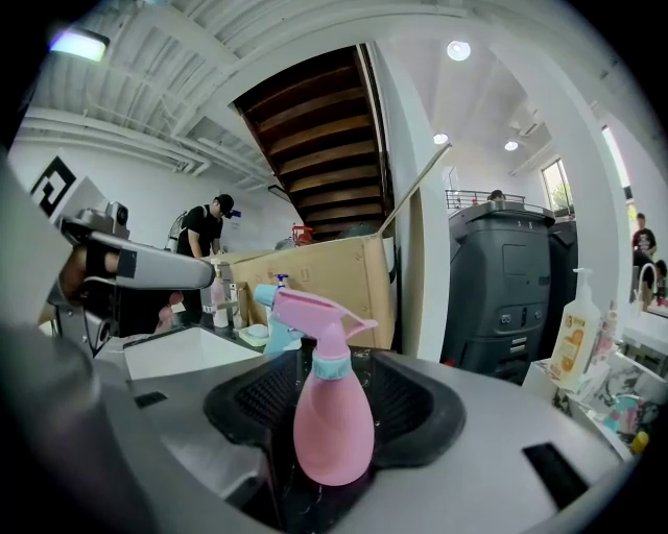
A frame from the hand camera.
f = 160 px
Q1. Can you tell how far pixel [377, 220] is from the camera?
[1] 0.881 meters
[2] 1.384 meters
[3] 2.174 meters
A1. 3

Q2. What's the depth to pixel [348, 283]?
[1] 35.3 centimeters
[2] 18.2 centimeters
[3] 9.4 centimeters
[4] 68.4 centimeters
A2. 1

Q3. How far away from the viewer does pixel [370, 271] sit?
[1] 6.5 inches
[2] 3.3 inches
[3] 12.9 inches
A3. 3

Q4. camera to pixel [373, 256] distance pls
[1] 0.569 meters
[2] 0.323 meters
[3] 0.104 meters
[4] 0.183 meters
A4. 2

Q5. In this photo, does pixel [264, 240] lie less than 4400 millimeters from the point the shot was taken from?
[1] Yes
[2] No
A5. 1

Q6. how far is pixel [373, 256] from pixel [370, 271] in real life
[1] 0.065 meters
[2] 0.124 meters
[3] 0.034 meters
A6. 3

